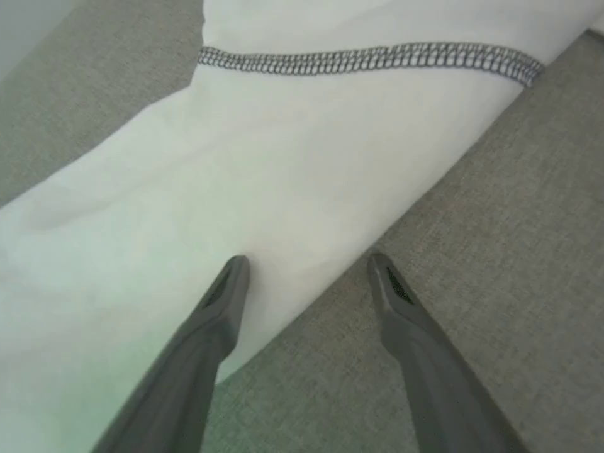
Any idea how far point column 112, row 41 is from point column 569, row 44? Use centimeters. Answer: 22.7 centimeters
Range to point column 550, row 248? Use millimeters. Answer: 95 millimeters
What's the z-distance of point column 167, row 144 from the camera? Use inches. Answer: 5.4 inches
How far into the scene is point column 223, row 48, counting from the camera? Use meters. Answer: 0.140 meters
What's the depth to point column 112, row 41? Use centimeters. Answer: 18.1 centimeters
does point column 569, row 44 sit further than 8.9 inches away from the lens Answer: no
